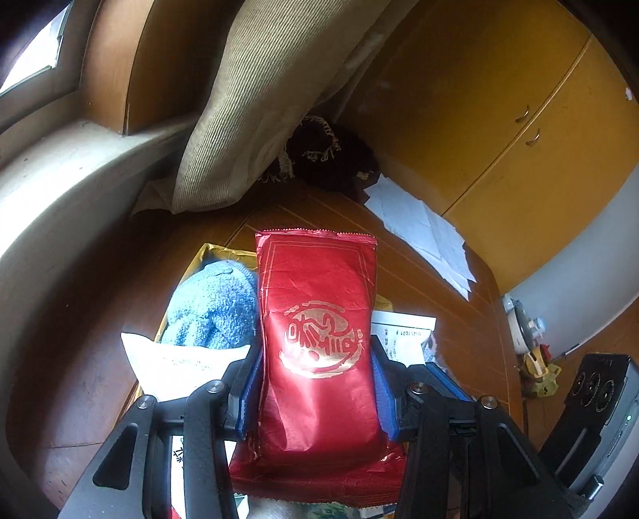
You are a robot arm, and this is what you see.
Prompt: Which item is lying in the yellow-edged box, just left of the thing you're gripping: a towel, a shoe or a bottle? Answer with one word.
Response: Towel

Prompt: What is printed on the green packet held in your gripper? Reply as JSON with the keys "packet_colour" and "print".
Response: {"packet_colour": "red, not green", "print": "a round pale gold logo"}

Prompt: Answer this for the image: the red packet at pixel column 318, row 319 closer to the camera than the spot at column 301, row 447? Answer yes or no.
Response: No.

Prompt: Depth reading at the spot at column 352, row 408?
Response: Approximately 3.7 in.

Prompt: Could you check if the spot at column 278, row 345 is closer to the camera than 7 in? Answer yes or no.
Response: Yes.

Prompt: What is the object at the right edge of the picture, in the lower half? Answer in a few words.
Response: A dark smartphone with several cameras

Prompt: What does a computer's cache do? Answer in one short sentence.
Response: It keeps frequently used data close at hand so it can be accessed faster.

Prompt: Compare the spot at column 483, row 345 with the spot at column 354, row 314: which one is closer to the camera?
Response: The spot at column 354, row 314.

